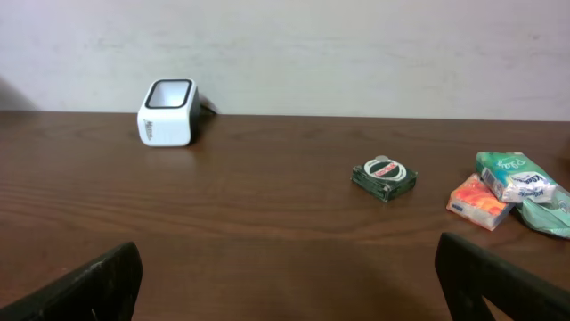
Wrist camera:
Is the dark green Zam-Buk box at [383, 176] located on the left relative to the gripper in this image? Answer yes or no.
no
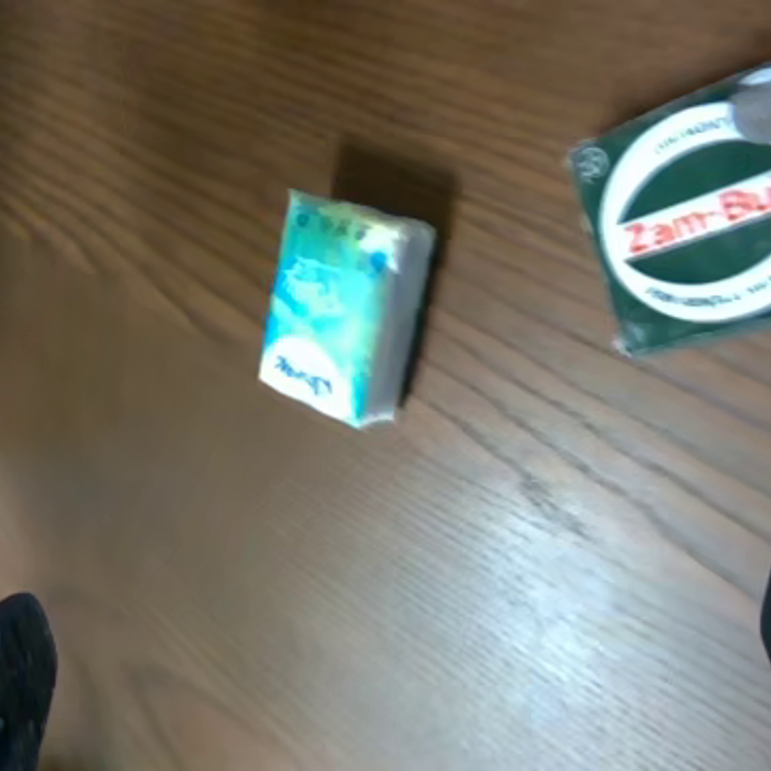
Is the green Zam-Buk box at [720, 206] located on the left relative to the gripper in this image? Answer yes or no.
no
